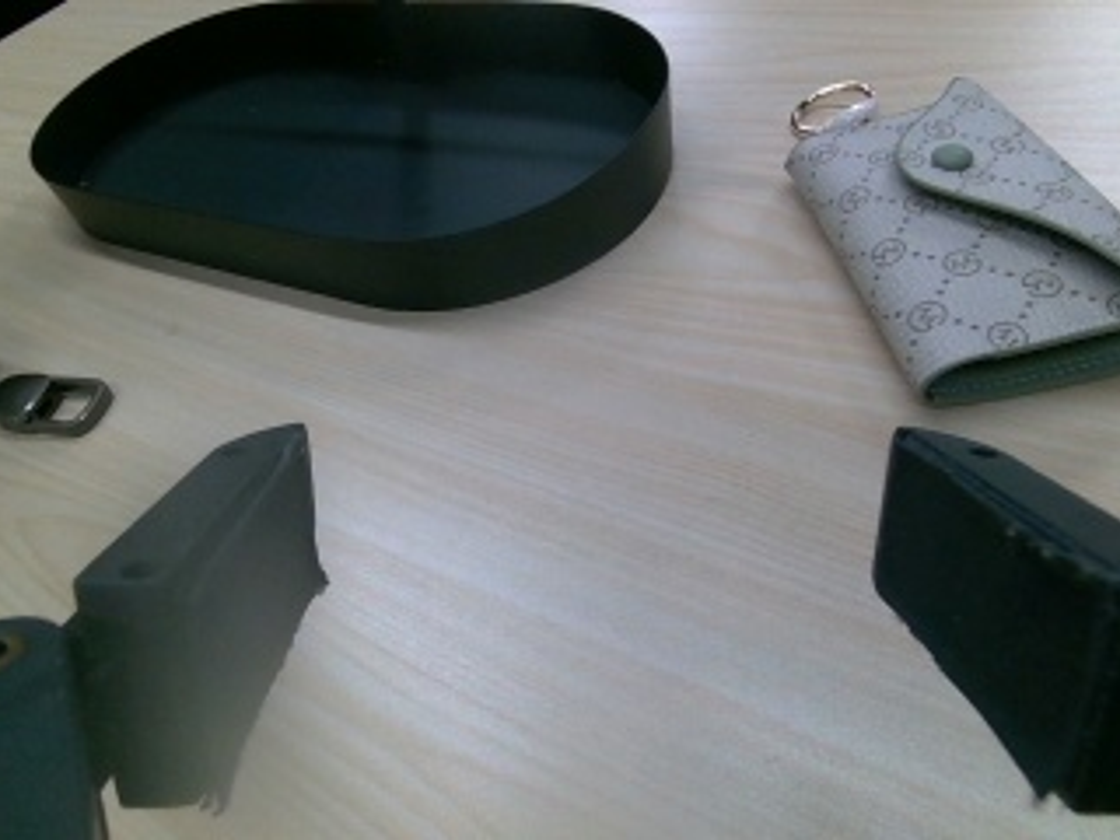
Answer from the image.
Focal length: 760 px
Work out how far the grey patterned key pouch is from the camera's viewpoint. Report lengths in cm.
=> 18.0 centimeters, roughly.
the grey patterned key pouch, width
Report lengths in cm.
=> It measures about 6.3 centimeters.
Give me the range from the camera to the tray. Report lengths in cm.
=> I'd say 31.8 centimeters.
